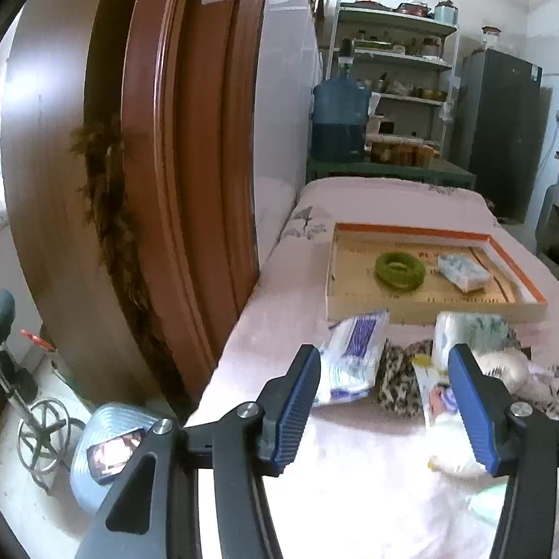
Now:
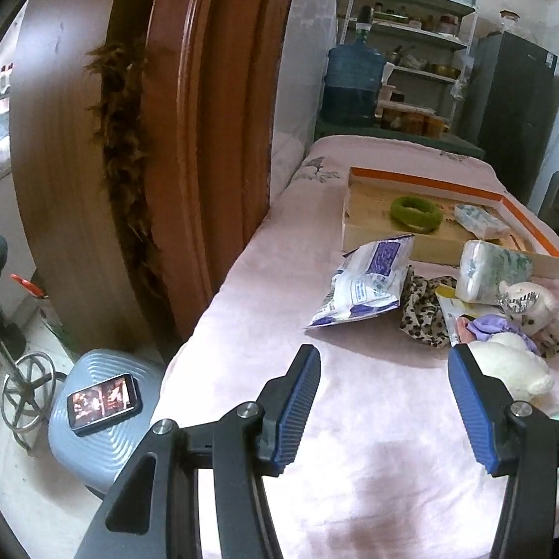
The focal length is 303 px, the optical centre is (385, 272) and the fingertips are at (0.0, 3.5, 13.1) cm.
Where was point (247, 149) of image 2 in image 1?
[229, 228]
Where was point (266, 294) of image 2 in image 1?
[259, 371]
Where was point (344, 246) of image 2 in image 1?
[328, 315]
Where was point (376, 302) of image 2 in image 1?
[351, 387]
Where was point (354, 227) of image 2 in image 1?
[336, 298]
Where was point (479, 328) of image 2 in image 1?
[449, 400]
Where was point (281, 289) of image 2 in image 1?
[271, 365]
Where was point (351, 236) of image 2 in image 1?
[336, 304]
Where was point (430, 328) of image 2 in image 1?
[404, 401]
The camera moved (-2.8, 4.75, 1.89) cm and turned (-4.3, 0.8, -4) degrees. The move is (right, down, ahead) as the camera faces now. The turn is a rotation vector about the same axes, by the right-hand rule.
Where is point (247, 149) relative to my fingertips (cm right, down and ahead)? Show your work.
Match in image 1: (229, 228)
Lens distortion: too large to triangulate
Depth ≈ 27.6 cm
Right of the camera ≈ -14.6 cm
Down from the camera ≈ -13.0 cm
From the fingertips = (right, down, depth) - fingertips = (-14.6, -13.0, 27.6) - (0.0, 3.5, 13.1) = (-14.6, -16.5, 14.5) cm
If I closed now, would that point be between the fingertips? no
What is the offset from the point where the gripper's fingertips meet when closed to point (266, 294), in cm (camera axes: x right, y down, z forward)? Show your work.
Match in image 1: (259, 371)
Lens distortion: too large to triangulate
Depth ≈ 25.0 cm
Right of the camera ≈ -10.4 cm
Down from the camera ≈ 1.9 cm
From the fingertips = (right, down, depth) - fingertips = (-10.4, 1.9, 25.0) - (0.0, 3.5, 13.1) = (-10.4, -1.6, 11.9) cm
If I closed now, would that point be between the fingertips? no
